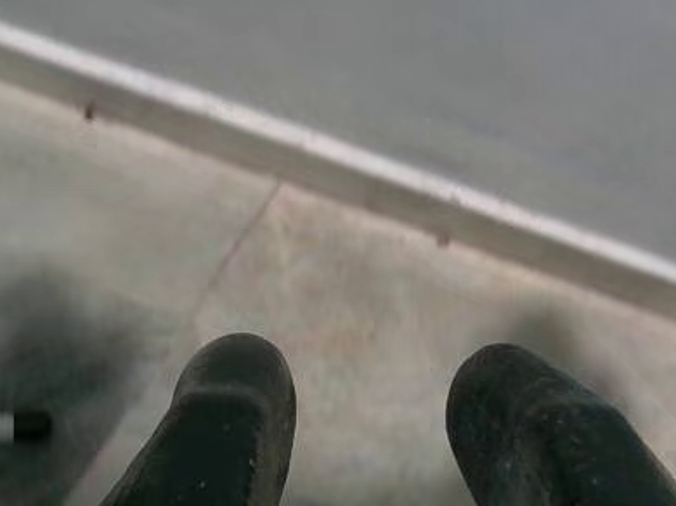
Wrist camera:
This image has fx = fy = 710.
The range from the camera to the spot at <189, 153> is 0.70 m.
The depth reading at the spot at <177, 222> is 0.68 m.
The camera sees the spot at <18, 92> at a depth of 0.71 m.
